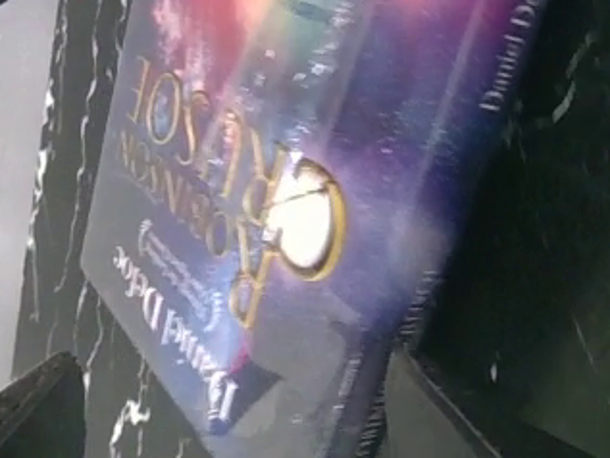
(1) Let me check the distance from point (x=589, y=62) to point (x=70, y=176). [millimeters] Return JSON.
Solution: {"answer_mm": 292}
(2) Let me check the distance from point (x=505, y=453) to point (x=566, y=235). [millimeters] Return JSON.
Solution: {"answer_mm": 80}
(3) Let me check the distance from point (x=522, y=256) to point (x=183, y=212). [millimeters] Return JSON.
Solution: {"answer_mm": 92}
(4) quick check: point (x=566, y=235) or point (x=70, y=176) closer to cam? Return JSON.
Solution: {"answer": "point (x=566, y=235)"}
(5) How far from the camera would you say point (x=505, y=453) is, in millimeters? Return JSON.
Solution: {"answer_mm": 93}
